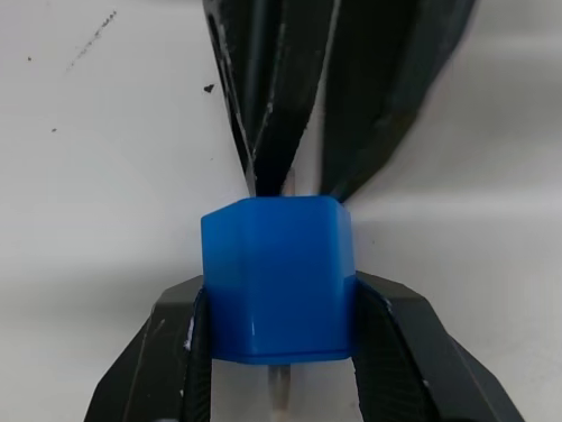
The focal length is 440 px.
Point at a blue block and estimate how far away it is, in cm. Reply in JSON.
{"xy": [277, 254], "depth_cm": 8.0}
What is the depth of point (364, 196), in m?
0.102
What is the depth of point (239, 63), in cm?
7.7
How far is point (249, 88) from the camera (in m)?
0.076
